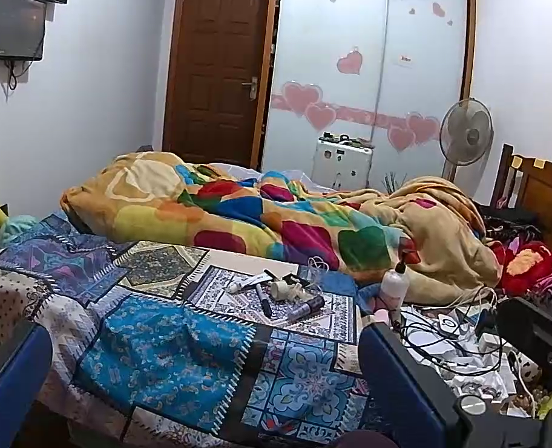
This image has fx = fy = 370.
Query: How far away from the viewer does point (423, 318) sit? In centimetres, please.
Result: roughly 90.8 centimetres
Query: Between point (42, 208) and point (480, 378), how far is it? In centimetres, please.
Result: roughly 200.6 centimetres
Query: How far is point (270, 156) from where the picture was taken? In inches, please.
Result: roughly 104.3 inches
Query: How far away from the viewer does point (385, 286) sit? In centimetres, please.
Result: roughly 89.6 centimetres
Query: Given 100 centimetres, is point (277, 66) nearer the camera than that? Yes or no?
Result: no
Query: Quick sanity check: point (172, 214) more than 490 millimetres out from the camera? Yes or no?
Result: yes
